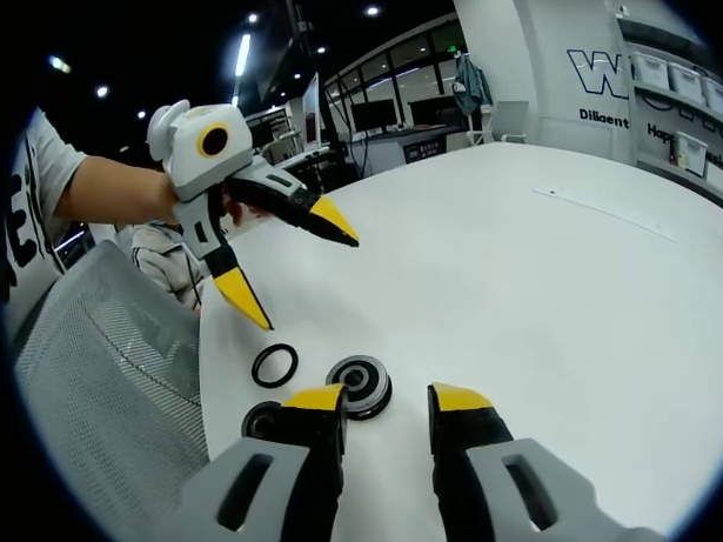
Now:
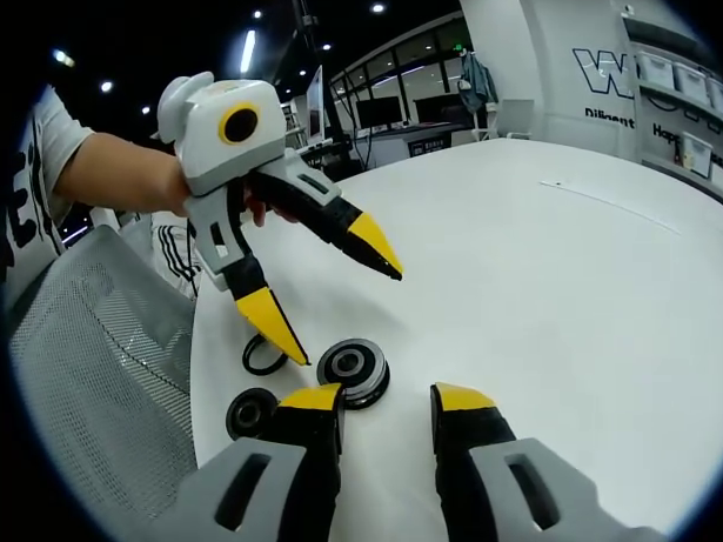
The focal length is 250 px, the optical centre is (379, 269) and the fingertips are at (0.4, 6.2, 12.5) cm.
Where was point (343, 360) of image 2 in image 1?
[350, 375]
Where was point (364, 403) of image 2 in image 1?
[368, 414]
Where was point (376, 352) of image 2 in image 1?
[379, 367]
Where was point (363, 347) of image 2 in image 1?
[367, 363]
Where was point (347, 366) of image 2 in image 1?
[353, 381]
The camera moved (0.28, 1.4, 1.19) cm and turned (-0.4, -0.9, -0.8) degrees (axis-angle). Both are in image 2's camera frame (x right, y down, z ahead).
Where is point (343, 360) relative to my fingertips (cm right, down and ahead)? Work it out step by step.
Match in image 1: (350, 375)
Lens distortion: too large to triangulate
Depth by eye ≈ 14.0 cm
Right of the camera ≈ -2.1 cm
Down from the camera ≈ 5.4 cm
From the fingertips = (right, down, depth) - fingertips = (-2.1, 5.4, 14.0) - (0.4, 6.2, 12.5) = (-2.5, -0.8, 1.5) cm
Would the fingertips close on that exact spot? maybe
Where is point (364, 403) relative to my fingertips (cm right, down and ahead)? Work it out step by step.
Match in image 1: (368, 414)
Lens distortion: too large to triangulate
Depth by eye ≈ 12.6 cm
Right of the camera ≈ -0.9 cm
Down from the camera ≈ 7.5 cm
From the fingertips = (right, down, depth) - fingertips = (-0.9, 7.5, 12.6) - (0.4, 6.2, 12.5) = (-1.3, 1.3, 0.1) cm
Would the fingertips close on that exact spot? maybe
